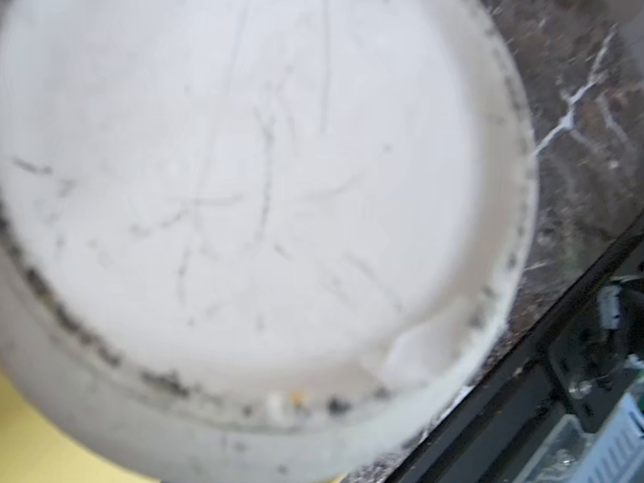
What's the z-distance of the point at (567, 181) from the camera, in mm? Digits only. 444
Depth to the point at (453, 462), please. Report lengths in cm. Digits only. 30.4
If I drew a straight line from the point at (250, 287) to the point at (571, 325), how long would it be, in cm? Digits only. 39.1
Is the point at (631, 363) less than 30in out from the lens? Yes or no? Yes
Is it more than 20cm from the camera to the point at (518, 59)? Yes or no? Yes
